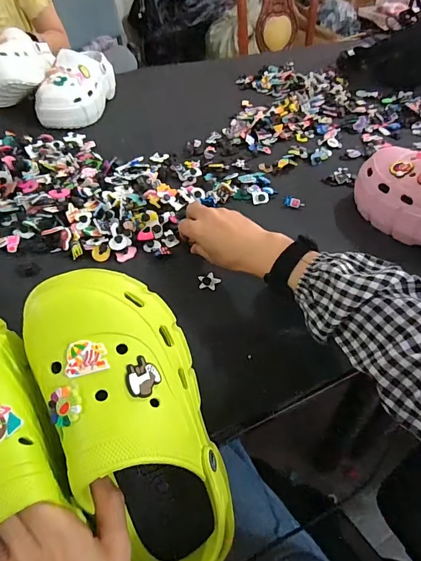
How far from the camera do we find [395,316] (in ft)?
1.018

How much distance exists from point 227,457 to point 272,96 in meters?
0.807

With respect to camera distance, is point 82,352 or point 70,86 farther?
point 70,86

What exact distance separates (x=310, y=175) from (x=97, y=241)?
0.383 m

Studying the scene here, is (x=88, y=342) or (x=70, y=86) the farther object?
(x=70, y=86)

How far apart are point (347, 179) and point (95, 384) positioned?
54.9 centimetres

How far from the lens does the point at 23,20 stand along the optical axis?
3.009 ft

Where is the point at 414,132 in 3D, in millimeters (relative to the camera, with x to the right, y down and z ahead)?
(422, -306, 777)

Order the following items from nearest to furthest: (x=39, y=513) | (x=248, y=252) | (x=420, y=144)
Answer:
(x=39, y=513) → (x=248, y=252) → (x=420, y=144)

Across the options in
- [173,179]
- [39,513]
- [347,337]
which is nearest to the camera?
[39,513]

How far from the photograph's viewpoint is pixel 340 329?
345 millimetres

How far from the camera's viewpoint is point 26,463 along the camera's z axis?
238 mm

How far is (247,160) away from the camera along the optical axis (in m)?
0.685

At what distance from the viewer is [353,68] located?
3.386 ft

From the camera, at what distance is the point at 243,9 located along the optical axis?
155.7 centimetres

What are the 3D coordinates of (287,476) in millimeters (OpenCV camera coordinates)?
(137, 351, 667)

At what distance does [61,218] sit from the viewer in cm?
54.0

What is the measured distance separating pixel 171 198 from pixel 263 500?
18.90 inches

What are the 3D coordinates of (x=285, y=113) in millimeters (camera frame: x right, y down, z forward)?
(160, -358, 803)

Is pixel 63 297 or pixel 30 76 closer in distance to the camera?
pixel 63 297

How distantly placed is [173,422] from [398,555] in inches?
22.20

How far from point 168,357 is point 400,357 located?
179 millimetres

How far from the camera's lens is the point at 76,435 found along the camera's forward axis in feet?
0.804
